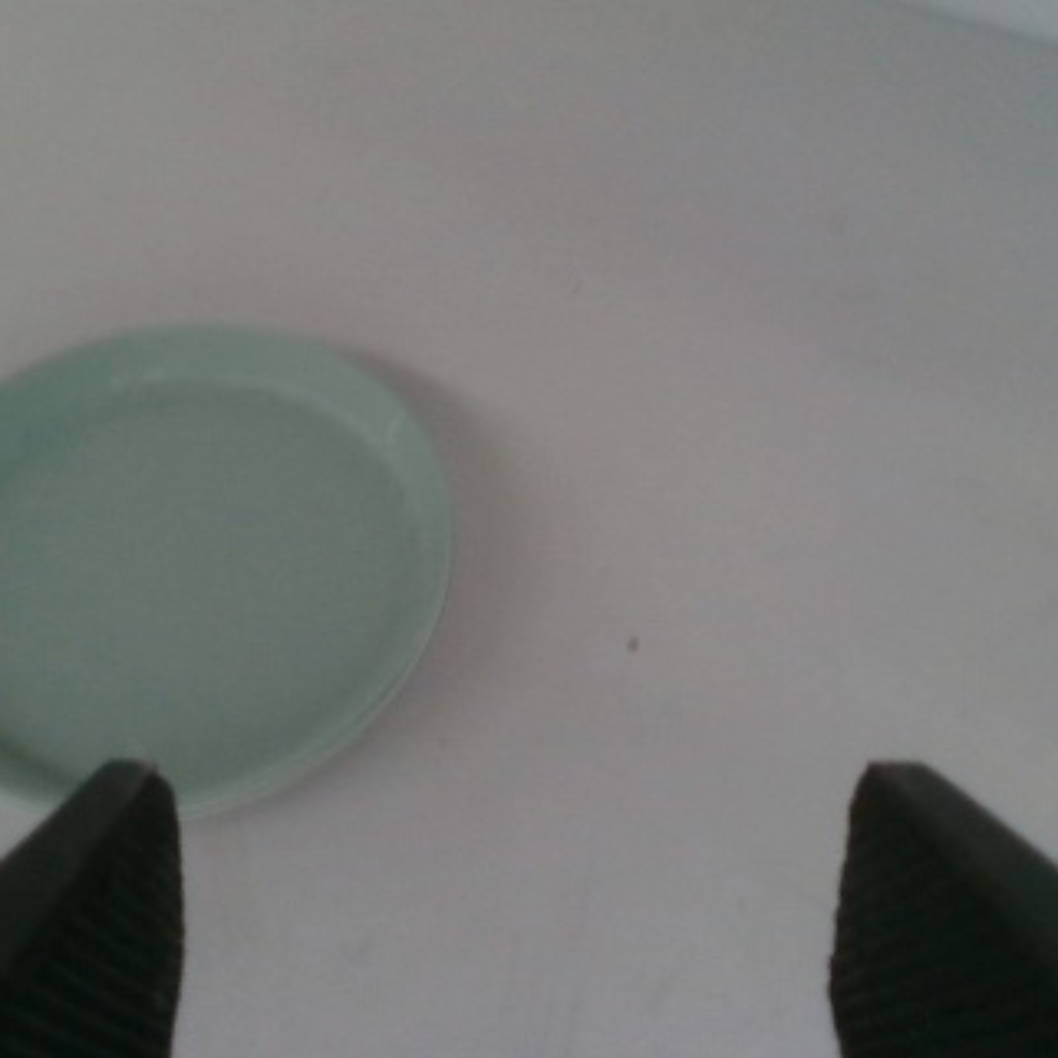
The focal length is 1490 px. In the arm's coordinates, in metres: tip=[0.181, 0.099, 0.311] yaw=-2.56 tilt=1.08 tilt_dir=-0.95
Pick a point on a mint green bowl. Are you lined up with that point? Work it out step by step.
Mint green bowl: at (163, 542)
Spot straight below the gripper: below the image
Error right in the image ≈ -0.117 m
Error up in the image ≈ 0.257 m
Image right, in the arm's axes = (cos(yaw), sin(yaw)) = (cos(-2.56), sin(-2.56)) = (-0.836, -0.549)
Image up, in the arm's axes = (-sin(yaw), cos(yaw)) = (0.549, -0.836)
Move = error right × image right + error up × image up = -0.117 × (-0.836, -0.549) + 0.257 × (0.549, -0.836) = (0.239, -0.151) m
Target = tip + move = (0.181, 0.099) + (0.239, -0.151) = (0.420, -0.052) m
Distance to move = √(0.239² + (-0.151)²) = 0.283 m
Lined up (within 0.02 m)? 0.283 ≥ 0.02, so no
